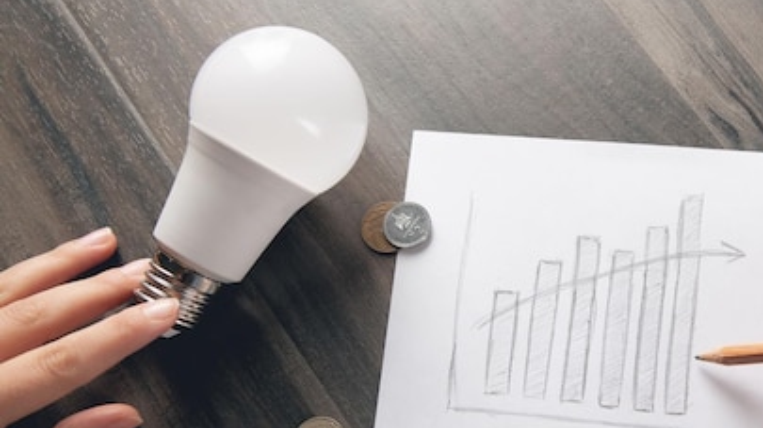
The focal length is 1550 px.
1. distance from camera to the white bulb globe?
around 52.1 cm
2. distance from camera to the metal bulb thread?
around 55.2 cm
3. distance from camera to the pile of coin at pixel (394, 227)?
around 56.7 cm
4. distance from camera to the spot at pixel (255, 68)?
around 51.9 cm
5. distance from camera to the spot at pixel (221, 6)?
around 57.9 cm
